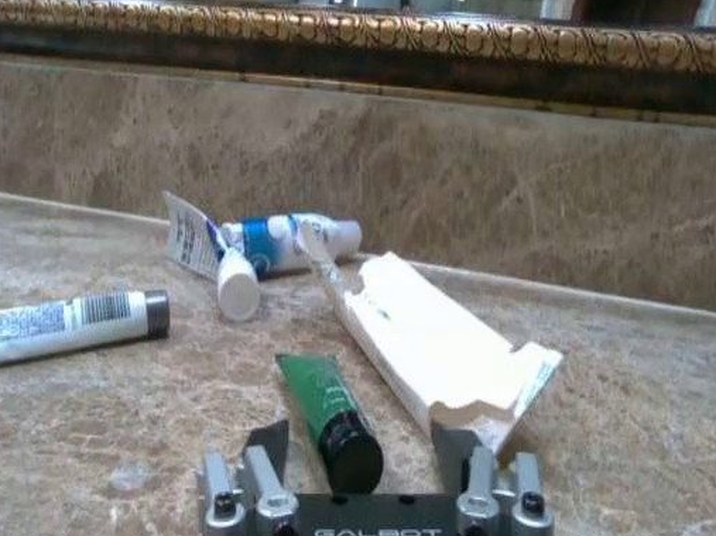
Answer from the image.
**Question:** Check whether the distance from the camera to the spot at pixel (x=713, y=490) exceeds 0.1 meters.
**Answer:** Yes

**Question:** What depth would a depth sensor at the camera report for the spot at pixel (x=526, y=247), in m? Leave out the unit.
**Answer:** 0.457

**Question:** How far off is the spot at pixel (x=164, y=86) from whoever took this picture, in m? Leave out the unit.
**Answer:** 0.500

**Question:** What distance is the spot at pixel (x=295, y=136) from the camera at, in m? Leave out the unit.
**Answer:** 0.482

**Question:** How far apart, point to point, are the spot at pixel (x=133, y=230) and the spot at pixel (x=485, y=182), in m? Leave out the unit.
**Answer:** 0.370

